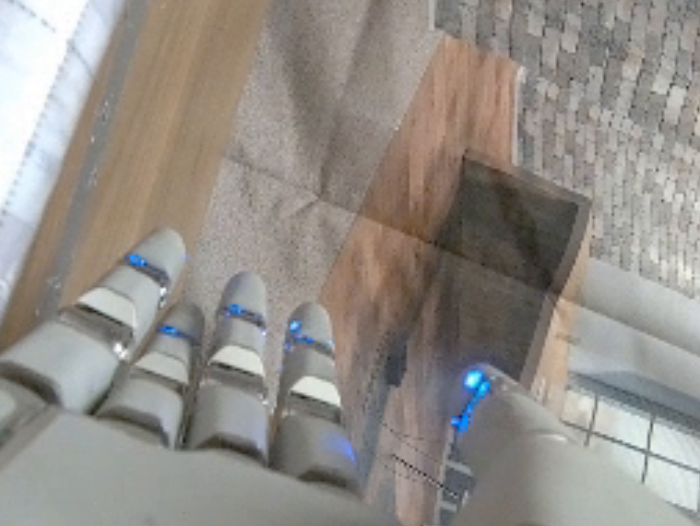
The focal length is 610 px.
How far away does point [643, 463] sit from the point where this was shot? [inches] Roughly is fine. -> approximately 20 inches
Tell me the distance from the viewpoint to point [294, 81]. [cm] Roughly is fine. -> approximately 52 centimetres
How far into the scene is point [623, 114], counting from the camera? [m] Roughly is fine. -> approximately 0.56 metres
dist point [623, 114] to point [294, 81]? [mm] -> approximately 294 millimetres
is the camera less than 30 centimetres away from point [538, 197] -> no
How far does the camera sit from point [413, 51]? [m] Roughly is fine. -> approximately 0.54 metres
